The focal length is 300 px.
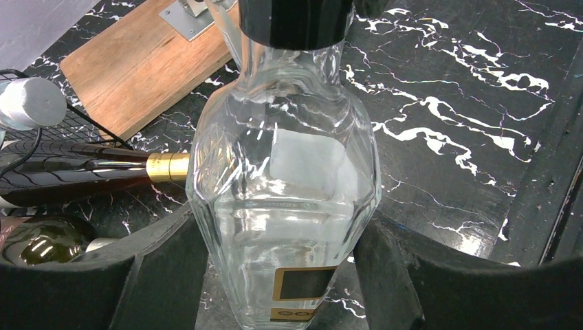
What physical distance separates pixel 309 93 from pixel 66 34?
2.063ft

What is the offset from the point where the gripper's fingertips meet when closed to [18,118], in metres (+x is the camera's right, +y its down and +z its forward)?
(-0.173, -0.050, 0.043)

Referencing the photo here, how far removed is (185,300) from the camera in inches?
4.25

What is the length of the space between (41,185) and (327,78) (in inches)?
13.52

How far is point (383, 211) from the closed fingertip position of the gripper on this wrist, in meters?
0.16

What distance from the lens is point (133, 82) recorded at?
1.342 ft

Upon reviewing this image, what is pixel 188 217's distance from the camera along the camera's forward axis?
4.47 inches

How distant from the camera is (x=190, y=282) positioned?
0.11 meters

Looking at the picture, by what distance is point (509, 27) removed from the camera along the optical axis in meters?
0.34

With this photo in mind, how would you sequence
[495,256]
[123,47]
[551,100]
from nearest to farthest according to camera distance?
1. [495,256]
2. [551,100]
3. [123,47]

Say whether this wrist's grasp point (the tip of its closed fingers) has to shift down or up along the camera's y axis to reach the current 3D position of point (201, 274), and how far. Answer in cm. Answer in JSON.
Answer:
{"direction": "down", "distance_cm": 2.8}

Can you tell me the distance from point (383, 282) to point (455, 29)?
367 millimetres

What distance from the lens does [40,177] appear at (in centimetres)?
30.1

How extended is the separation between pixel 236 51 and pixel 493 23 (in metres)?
0.30

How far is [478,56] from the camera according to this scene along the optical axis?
33.0cm

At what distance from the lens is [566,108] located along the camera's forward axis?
0.940 feet

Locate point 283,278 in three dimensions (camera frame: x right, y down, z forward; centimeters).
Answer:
(-0.1, 4.1, 11.0)

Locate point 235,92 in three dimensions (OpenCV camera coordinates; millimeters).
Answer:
(-16, -24, 94)

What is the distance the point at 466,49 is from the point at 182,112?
0.35 meters

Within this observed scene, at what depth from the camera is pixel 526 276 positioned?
0.04m

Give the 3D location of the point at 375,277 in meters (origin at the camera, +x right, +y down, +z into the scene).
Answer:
(0.033, 0.040, 0.109)

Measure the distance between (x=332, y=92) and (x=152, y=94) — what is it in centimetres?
36.5

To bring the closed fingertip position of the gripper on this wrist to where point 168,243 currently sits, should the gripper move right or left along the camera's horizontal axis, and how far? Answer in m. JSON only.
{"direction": "left", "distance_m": 0.034}

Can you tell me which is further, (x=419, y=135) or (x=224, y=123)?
(x=419, y=135)

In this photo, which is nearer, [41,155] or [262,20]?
[262,20]

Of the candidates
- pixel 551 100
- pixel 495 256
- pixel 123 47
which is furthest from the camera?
pixel 123 47

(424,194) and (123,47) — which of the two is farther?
(123,47)
